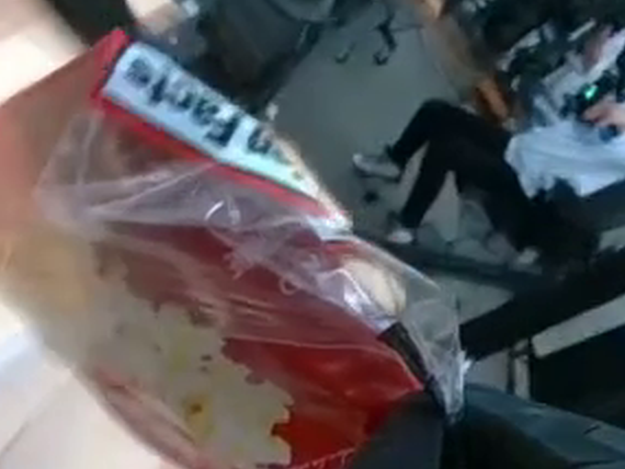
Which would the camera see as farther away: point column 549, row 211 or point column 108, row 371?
Point column 549, row 211
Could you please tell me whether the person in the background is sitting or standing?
The person appears to be sitting, with their legs bent.
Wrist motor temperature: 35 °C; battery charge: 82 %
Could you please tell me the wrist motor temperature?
35 °C
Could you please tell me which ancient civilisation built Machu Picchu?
The Inca civilisation
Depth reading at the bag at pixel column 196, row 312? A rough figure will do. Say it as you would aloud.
Thirteen centimetres
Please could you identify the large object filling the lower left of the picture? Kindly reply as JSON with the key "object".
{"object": "plastic bag"}
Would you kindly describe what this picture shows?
A clear plastic bag with red and pale printing is held up close to the camera, while a person in dark trousers and light shoes sits in a cluttered room behind it.
